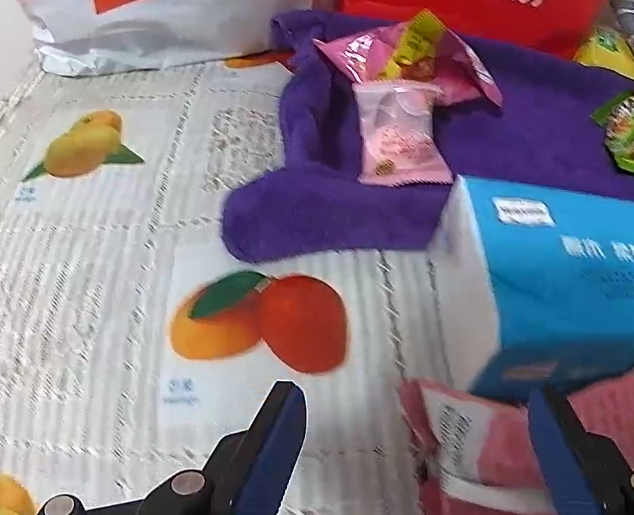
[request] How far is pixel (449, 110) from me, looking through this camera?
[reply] Roughly 322 mm.
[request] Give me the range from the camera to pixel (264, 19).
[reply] Roughly 323 mm.
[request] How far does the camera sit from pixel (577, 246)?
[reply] Roughly 175 mm.
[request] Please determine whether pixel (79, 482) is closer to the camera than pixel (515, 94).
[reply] Yep.
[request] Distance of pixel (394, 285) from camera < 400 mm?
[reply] Yep.
